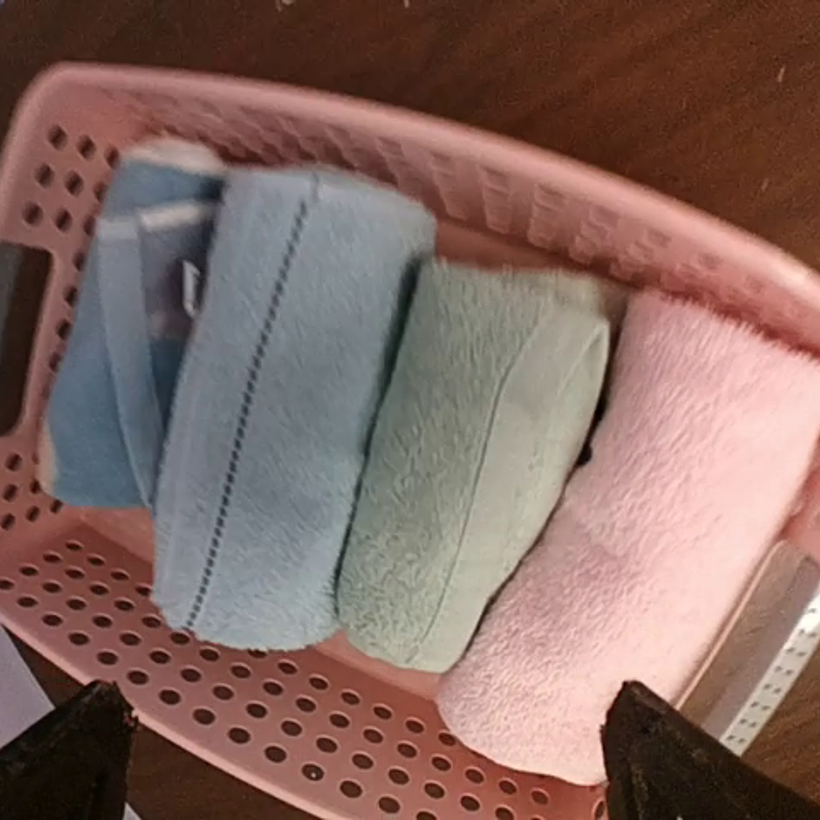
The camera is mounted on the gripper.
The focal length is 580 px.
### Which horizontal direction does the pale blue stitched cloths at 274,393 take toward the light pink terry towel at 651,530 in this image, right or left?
right

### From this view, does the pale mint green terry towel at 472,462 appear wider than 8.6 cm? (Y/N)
N

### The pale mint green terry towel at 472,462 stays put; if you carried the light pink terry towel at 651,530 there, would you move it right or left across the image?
left

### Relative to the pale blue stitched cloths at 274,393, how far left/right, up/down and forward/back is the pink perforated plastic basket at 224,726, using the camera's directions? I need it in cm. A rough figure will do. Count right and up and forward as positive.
-2, -12, +2

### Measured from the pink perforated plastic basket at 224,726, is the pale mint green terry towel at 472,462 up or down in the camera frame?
up

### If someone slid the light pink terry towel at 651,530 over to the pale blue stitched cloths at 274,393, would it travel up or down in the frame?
up

